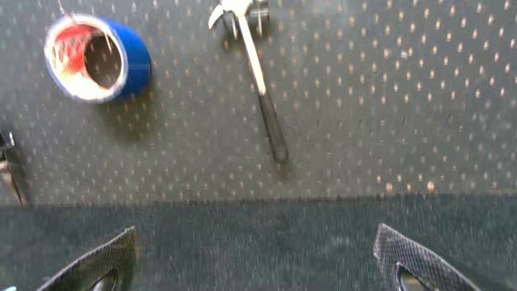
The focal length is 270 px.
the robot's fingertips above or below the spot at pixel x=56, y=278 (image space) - above
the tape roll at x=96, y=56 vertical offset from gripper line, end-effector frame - up by 2 centimeters
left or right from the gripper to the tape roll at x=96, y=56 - left
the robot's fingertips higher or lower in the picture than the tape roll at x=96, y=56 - lower
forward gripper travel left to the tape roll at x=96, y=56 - 26 centimeters
